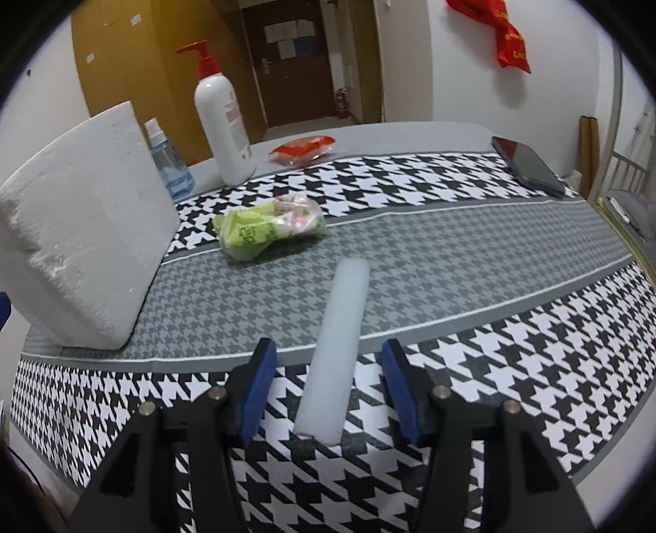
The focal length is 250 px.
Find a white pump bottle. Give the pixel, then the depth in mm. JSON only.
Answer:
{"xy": [222, 123], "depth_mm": 224}

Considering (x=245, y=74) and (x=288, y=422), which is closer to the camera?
(x=288, y=422)

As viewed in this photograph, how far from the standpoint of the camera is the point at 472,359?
116 millimetres

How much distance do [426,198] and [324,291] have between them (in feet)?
0.450

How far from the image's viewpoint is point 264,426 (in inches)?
4.32

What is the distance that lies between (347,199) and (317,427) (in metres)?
0.191

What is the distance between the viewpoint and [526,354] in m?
0.109

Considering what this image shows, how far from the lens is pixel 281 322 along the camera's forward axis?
150 millimetres

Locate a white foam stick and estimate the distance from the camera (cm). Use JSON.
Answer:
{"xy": [338, 340], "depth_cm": 12.6}

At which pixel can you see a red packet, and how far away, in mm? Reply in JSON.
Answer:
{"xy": [304, 148], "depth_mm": 275}

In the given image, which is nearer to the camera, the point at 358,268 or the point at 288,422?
the point at 288,422

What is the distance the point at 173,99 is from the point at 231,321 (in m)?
1.381

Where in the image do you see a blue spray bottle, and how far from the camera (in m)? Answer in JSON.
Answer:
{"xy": [168, 164], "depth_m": 0.274}

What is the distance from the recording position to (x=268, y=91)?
9.056 ft

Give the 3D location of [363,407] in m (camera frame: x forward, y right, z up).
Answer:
(0.111, 0.017, -0.063)

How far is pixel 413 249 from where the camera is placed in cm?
17.2

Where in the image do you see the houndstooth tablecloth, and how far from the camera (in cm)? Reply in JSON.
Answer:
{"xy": [472, 254], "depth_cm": 16.3}

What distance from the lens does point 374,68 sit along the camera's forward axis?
1.820 meters

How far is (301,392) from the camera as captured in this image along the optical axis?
4.73 inches

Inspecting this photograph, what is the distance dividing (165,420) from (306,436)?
0.068 meters

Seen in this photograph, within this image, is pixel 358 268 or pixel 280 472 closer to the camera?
pixel 280 472

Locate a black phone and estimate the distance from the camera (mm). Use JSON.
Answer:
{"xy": [529, 164], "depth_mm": 235}

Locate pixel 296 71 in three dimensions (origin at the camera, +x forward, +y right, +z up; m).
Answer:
(2.583, -0.451, 2.878)
